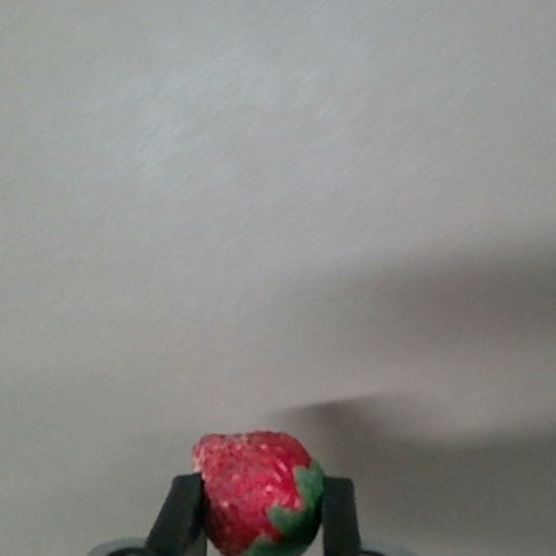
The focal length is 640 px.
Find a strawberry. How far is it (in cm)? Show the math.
Pixel: (262, 479)
Endpoints: (206, 507), (319, 502)
Size in the image = √((319 − 206)² + (507 − 502)²) = 113 px
Real size ≈ 2.5 cm
Depth = focal length × real size / size in the image = 640 × 2.5 / 113 = 14.2 cm
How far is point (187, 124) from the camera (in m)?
0.207
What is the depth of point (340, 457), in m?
0.213
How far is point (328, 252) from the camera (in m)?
0.204
